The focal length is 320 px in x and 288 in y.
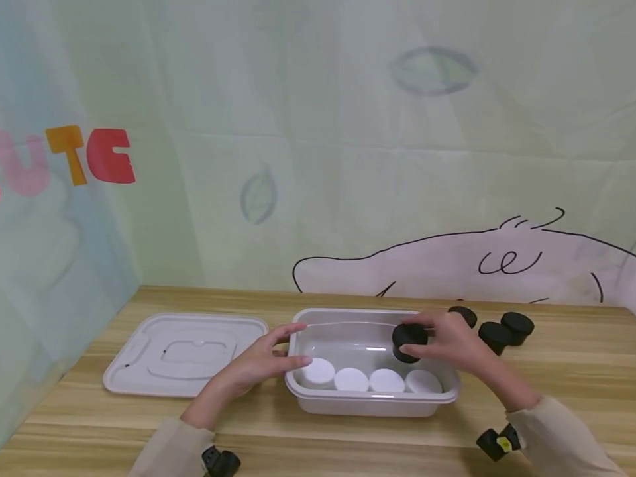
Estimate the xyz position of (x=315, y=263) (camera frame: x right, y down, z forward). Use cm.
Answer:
(-0.5, 5.5, 63.4)

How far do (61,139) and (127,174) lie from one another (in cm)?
10.6

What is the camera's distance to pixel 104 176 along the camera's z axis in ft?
1.723

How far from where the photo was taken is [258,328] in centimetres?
56.3

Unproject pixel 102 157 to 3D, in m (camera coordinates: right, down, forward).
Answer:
(-0.344, -0.143, 0.513)

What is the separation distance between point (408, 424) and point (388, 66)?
533mm

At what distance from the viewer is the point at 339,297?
66.3 centimetres

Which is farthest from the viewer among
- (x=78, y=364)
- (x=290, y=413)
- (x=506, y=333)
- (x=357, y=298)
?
(x=357, y=298)

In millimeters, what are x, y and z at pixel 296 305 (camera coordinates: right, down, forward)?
(-42, 146, 638)

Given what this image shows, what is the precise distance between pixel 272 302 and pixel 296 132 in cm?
35.4

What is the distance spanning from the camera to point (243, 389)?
0.381 metres

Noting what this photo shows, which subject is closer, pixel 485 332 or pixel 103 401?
pixel 103 401

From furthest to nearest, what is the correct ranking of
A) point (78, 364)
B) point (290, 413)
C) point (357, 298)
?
point (357, 298) → point (78, 364) → point (290, 413)

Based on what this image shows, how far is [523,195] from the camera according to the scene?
1.789ft

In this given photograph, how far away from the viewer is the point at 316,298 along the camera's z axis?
661 millimetres

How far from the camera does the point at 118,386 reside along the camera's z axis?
454mm

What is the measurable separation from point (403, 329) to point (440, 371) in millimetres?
77

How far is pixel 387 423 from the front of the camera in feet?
1.396

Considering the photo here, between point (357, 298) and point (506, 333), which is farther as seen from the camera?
point (357, 298)

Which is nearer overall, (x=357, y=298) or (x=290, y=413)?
(x=290, y=413)

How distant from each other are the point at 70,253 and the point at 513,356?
0.703 metres

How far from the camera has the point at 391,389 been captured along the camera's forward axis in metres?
0.430

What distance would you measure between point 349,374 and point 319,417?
0.071 meters
